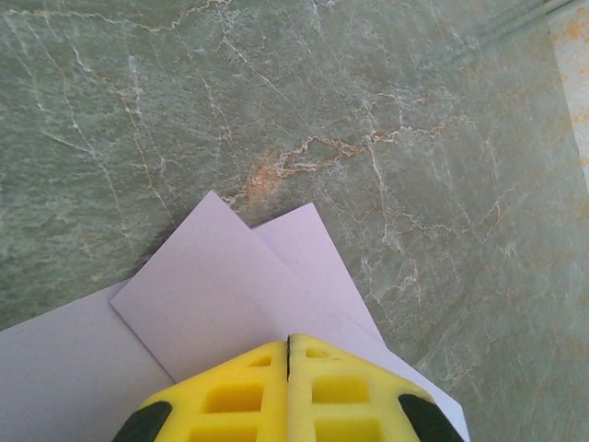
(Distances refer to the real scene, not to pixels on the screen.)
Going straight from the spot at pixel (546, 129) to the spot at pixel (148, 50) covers 43.2 centimeters.
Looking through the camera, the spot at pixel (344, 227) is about 13.1 centimeters away.
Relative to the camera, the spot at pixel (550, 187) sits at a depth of 35.1 centimeters.
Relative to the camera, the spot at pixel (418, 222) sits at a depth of 16.7 centimeters.
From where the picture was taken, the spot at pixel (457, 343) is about 17.0 centimeters away.
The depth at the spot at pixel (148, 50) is 9.2 centimeters.
